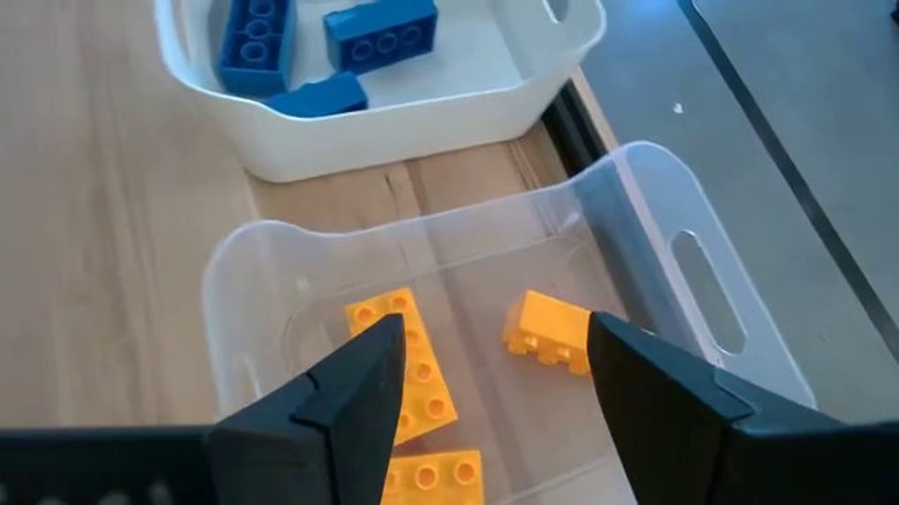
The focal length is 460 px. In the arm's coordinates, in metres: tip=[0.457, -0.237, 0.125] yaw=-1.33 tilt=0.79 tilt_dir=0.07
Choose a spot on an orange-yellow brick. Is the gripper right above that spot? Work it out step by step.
Orange-yellow brick: at (436, 479)
Going straight down, the gripper lands at: (440, 388)
Error right in the image: about -0.002 m
Error up in the image: about -0.037 m
Image right, in the arm's axes = (cos(yaw), sin(yaw)) = (cos(-1.33), sin(-1.33)) = (0.238, -0.971)
Image up, in the arm's axes = (-sin(yaw), cos(yaw)) = (0.971, 0.238)
Move = error right * image right + error up * image up = -0.002 * (0.238, -0.971) + (-0.037) * (0.971, 0.238) = (-0.036, -0.007) m
Target = tip + move = (0.457, -0.237) + (-0.036, -0.007) = (0.421, -0.244) m
Distance to move = sqrt((-0.036)^2 + (-0.007)^2) = 0.037 m
Lined up (within 0.02 m)? 0.037 >= 0.02, so no
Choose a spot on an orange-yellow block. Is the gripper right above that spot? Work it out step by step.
Orange-yellow block: at (548, 323)
Going straight down, the gripper lands at: (440, 388)
Error right in the image: about 0.047 m
Error up in the image: about 0.028 m
Image right, in the arm's axes = (cos(yaw), sin(yaw)) = (cos(-1.33), sin(-1.33)) = (0.238, -0.971)
Image up, in the arm's axes = (-sin(yaw), cos(yaw)) = (0.971, 0.238)
Move = error right * image right + error up * image up = 0.047 * (0.238, -0.971) + 0.028 * (0.971, 0.238) = (0.038, -0.039) m
Target = tip + move = (0.457, -0.237) + (0.038, -0.039) = (0.495, -0.276) m
Distance to move = sqrt(0.038^2 + (-0.039)^2) = 0.054 m
Lined up (within 0.02 m)? 0.054 >= 0.02, so no
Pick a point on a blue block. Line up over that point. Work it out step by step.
Blue block: at (260, 30)
Going straight down, the gripper lands at: (440, 388)
Error right in the image: about -0.108 m
Error up in the image: about 0.190 m
Image right, in the arm's axes = (cos(yaw), sin(yaw)) = (cos(-1.33), sin(-1.33)) = (0.238, -0.971)
Image up, in the arm's axes = (-sin(yaw), cos(yaw)) = (0.971, 0.238)
Move = error right * image right + error up * image up = -0.108 * (0.238, -0.971) + 0.190 * (0.971, 0.238) = (0.159, 0.150) m
Target = tip + move = (0.457, -0.237) + (0.159, 0.150) = (0.616, -0.087) m
Distance to move = sqrt(0.159^2 + 0.150^2) = 0.219 m
Lined up before the move (within 0.02 m)? 0.219 >= 0.02, so no
